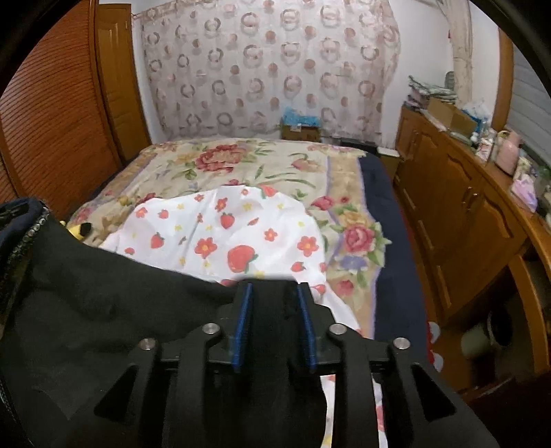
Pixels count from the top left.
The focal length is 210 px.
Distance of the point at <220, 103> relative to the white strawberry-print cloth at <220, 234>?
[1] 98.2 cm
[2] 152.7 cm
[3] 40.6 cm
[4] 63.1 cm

[2] 152.7 cm

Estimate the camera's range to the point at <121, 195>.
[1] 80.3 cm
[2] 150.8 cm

[1] 80.3 cm

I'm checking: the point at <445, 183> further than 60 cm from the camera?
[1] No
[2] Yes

[2] Yes

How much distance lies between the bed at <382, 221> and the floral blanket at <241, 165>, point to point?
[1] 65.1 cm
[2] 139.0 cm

[1] 65.1 cm

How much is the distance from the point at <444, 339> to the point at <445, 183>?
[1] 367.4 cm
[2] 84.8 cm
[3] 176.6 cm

[2] 84.8 cm

